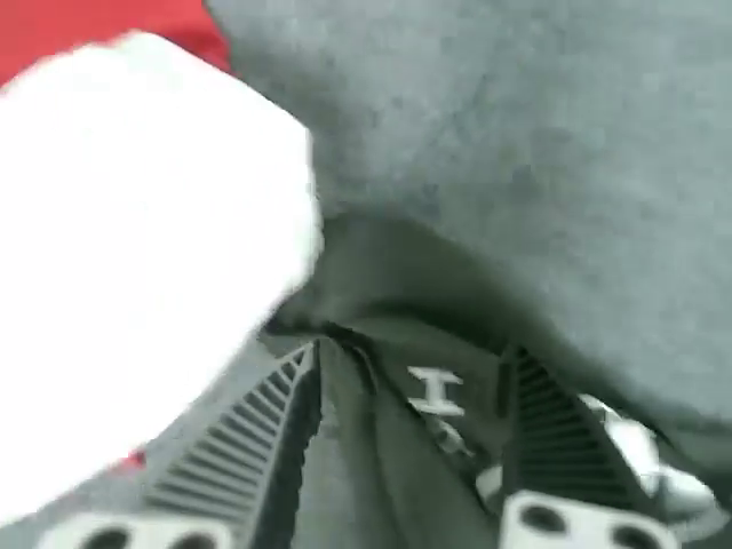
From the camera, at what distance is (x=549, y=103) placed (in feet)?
0.638

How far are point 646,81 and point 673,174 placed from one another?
3.6 cm

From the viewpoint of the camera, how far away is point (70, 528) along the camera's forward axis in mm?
73

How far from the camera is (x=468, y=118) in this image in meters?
0.202

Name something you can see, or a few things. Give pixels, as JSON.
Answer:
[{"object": "green shirt", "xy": [412, 287]}]

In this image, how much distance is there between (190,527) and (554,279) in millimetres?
176

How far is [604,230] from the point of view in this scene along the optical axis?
0.669 ft

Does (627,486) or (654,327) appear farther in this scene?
(654,327)

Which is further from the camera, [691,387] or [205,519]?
[691,387]

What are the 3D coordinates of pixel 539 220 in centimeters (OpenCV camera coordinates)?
(7.3, -2.0, 20.7)

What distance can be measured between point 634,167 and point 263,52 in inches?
5.72

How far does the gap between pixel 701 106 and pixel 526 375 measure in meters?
0.140

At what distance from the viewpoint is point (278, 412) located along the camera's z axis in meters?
0.100

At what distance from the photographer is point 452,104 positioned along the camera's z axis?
201mm

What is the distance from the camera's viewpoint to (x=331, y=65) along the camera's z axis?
0.197m

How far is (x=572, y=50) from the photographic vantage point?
0.613ft

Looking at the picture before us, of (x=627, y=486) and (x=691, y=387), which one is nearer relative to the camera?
(x=627, y=486)

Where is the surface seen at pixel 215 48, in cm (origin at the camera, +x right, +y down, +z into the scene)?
(-5.1, -8.1, 19.1)
